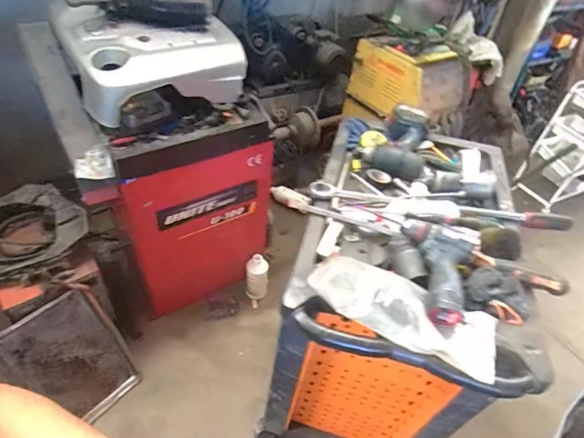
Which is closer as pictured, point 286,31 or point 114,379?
point 114,379

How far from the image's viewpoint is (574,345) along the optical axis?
2.013 meters

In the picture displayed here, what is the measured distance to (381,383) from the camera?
95.8cm

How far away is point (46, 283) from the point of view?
1233 millimetres

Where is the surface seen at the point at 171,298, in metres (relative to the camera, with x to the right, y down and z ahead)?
(-0.546, 0.359, 1.714)

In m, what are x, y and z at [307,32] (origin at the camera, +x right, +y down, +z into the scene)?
(0.092, -1.126, 2.423)

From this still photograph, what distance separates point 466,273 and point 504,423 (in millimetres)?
1274

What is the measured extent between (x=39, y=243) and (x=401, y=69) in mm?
1693

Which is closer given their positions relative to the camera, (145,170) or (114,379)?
(145,170)

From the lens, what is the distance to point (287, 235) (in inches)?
88.45

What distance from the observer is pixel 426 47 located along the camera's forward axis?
1809 millimetres

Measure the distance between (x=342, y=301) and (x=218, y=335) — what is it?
1209 mm

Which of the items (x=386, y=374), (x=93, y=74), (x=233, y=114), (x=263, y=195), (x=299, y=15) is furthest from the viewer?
(x=299, y=15)

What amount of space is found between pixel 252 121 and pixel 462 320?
3.184 ft

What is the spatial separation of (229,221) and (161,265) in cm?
33.6

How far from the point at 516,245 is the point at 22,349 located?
1.440m

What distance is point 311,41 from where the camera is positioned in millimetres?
2271

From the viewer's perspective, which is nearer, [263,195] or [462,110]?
[263,195]

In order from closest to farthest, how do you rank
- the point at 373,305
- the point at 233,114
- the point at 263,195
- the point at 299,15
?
the point at 373,305, the point at 233,114, the point at 263,195, the point at 299,15

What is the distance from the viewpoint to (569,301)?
208.4cm

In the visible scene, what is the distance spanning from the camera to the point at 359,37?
6.458 ft

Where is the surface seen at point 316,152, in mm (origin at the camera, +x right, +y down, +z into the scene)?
(137, -375, 2232)

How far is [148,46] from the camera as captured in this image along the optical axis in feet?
4.083
